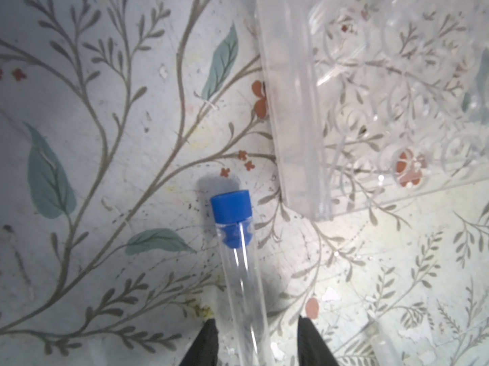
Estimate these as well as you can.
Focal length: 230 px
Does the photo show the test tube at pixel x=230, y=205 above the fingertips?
yes

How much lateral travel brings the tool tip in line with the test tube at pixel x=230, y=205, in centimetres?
left 0.9

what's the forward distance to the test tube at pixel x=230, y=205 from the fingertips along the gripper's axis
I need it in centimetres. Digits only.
1.9

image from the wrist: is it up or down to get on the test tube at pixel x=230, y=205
up

